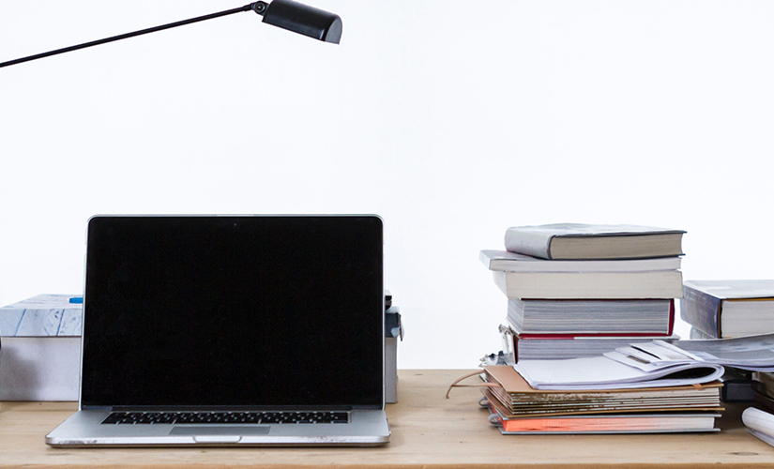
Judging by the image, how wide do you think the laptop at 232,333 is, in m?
~0.351 m
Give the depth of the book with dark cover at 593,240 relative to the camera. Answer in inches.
~38.6 in
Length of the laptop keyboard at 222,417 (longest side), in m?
~0.272 m
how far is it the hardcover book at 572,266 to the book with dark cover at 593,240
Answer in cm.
~4.2 cm
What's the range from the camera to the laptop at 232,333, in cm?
~93.0 cm
